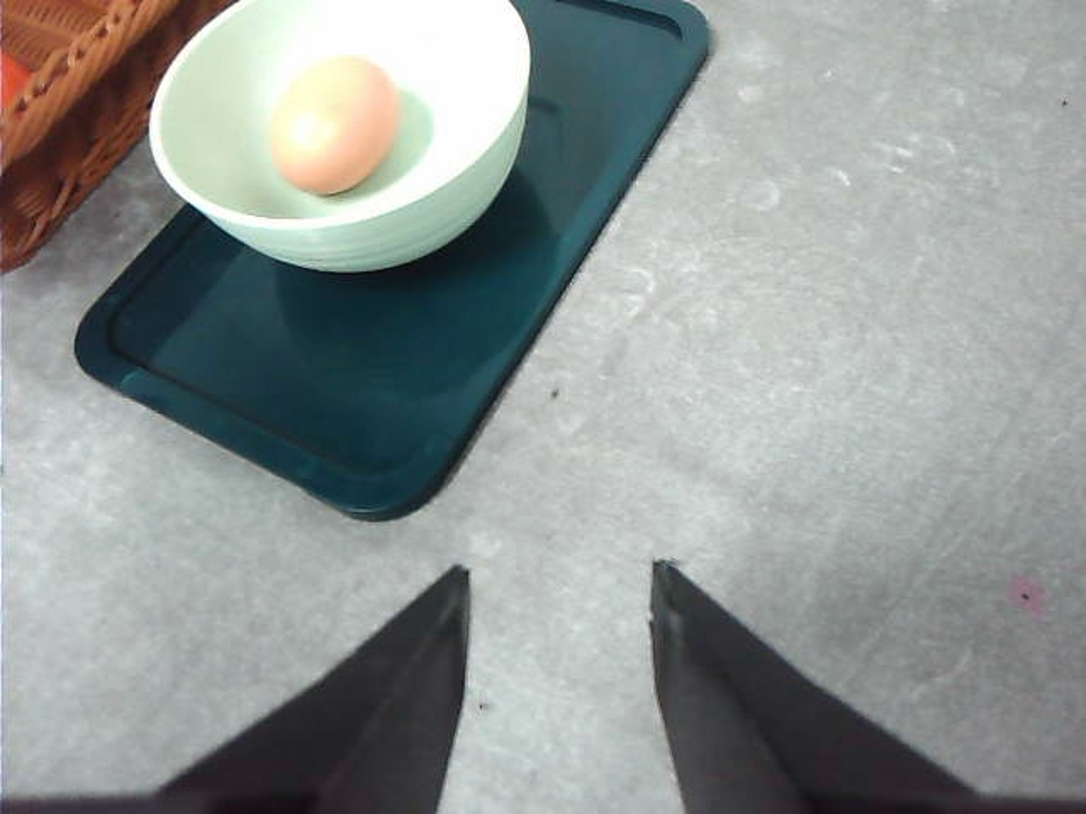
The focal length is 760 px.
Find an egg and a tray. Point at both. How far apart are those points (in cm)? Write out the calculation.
Egg: at (336, 114), depth ~ 29.2 cm
Tray: at (352, 382), depth ~ 28.0 cm
Gap in the image plane ~ 10.2 cm
Depth gap = 29.2 - 28.0 = 1.2 cm
Total distance = sqrt(gap in the image plane**2 + depth gap**2) = sqrt(10.2**2 + 1.2**2) = 10.3 cm
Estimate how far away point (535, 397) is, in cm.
27.3
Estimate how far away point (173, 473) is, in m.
0.274
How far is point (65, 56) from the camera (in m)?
0.276
